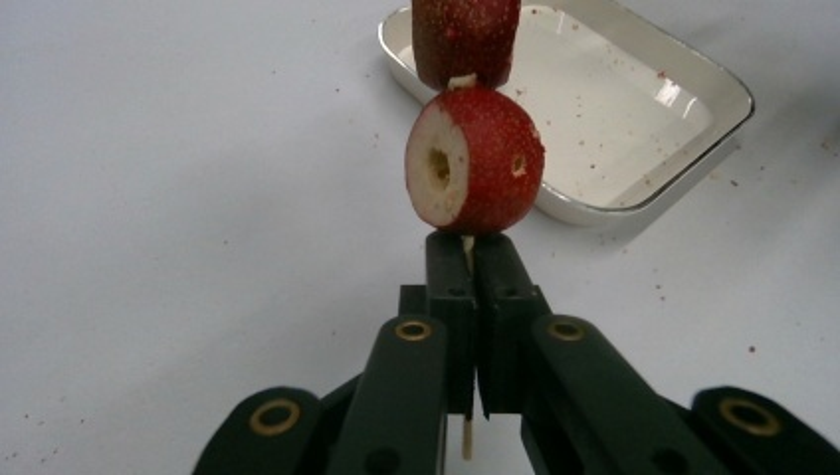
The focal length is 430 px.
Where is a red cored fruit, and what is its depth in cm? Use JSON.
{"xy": [474, 149], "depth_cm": 7.1}
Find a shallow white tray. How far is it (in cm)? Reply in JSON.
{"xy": [636, 107], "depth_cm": 22.1}
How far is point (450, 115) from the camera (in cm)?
7.3
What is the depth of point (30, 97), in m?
0.17
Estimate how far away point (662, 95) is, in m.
0.23
